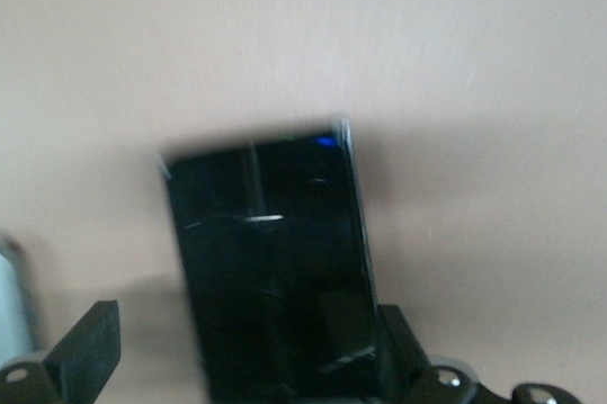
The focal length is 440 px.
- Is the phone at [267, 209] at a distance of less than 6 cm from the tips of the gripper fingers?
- Yes.
